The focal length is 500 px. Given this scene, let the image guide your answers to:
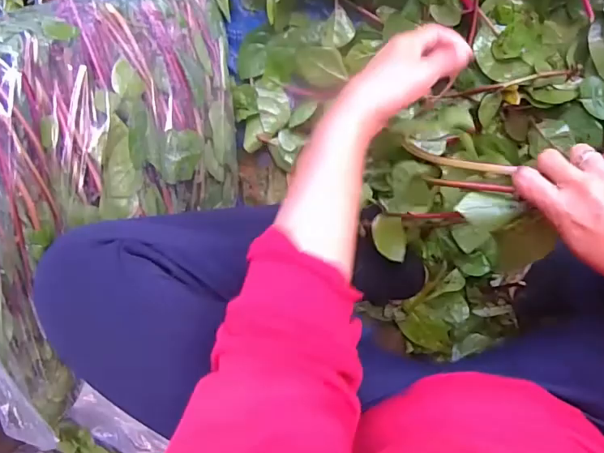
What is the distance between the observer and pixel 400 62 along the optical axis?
37.8 cm

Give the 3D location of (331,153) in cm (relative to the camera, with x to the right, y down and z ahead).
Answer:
(2.1, -5.3, 36.3)

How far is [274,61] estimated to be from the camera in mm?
610

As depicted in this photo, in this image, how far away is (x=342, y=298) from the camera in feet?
1.158

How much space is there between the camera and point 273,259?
345 millimetres

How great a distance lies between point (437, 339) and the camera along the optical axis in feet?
2.174

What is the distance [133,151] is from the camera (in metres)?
0.465

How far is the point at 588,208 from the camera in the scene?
0.967 feet

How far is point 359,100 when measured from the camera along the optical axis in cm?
36.8

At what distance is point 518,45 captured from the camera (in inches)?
18.70
